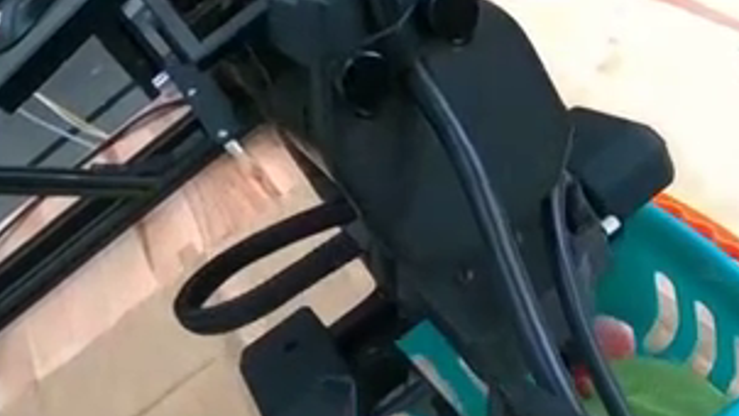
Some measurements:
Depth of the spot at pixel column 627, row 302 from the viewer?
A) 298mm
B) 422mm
B)
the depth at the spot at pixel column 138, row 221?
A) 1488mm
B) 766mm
B)
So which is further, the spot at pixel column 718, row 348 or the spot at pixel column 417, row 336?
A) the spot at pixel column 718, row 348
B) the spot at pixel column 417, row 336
A)
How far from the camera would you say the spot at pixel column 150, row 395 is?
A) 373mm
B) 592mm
B)
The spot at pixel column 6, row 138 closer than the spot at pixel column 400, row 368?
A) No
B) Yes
A)
